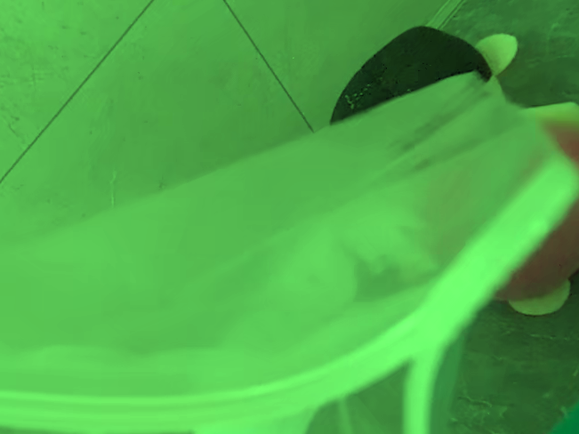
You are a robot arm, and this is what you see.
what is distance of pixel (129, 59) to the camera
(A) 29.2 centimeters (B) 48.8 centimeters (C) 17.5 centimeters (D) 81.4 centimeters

B

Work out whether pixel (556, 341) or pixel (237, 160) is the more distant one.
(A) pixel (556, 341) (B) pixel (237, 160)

B

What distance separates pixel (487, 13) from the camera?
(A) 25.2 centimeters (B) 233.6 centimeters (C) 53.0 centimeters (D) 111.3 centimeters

C

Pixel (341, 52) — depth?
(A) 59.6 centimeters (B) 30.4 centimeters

A

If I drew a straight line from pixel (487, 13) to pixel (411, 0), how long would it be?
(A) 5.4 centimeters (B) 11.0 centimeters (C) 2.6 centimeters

B

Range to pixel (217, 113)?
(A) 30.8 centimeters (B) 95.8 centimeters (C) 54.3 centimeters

C

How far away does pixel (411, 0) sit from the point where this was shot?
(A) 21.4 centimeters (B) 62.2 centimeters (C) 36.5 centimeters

B

